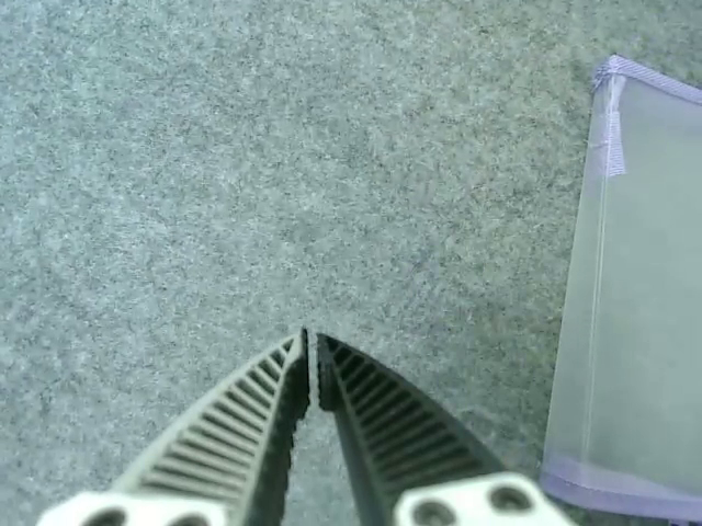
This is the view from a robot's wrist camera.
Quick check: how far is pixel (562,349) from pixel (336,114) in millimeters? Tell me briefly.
Around 173 millimeters.

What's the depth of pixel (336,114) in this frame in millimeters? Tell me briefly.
Somewhere near 275 millimeters.

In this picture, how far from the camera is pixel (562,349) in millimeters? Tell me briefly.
Roughly 256 millimeters.

